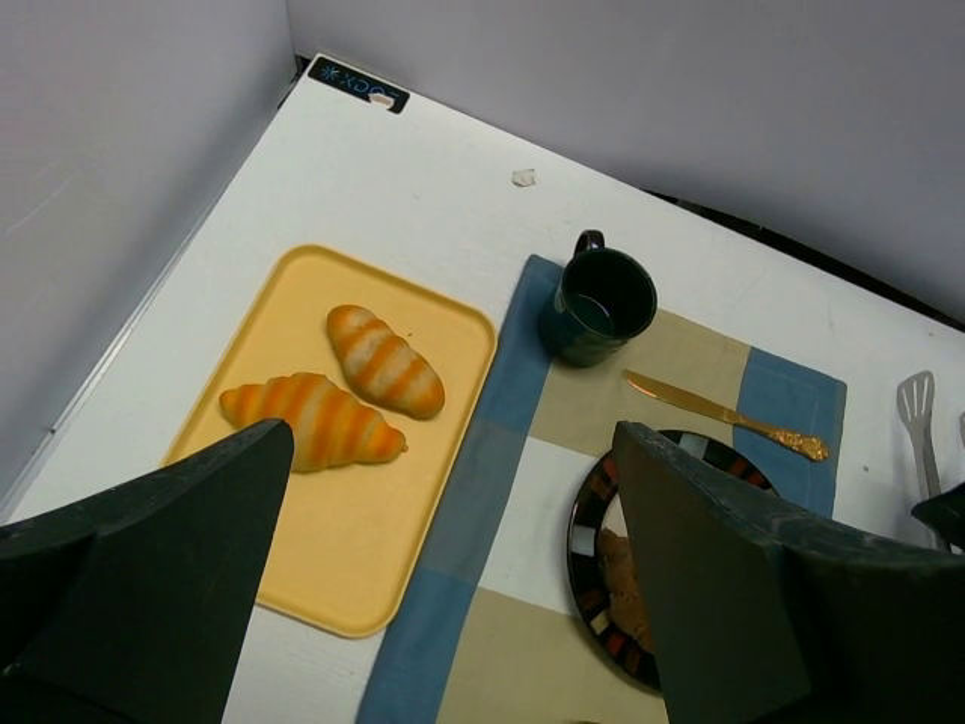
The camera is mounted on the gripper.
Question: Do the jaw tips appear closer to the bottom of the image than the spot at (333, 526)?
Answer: no

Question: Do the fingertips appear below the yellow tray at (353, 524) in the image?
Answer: no

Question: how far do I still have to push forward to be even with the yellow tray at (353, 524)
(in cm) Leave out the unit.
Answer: 13.0

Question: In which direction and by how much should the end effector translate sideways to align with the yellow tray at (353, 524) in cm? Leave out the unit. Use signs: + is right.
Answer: -9.4

